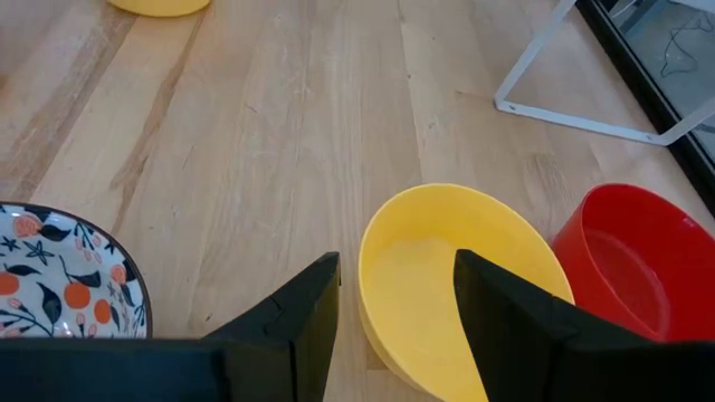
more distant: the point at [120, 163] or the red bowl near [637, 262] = red bowl near [637, 262]
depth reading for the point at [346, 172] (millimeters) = 260
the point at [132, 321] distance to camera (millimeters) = 135
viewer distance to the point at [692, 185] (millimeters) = 363
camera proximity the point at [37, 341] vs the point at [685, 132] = point at [37, 341]
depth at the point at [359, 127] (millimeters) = 288
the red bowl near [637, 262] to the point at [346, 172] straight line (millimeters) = 238
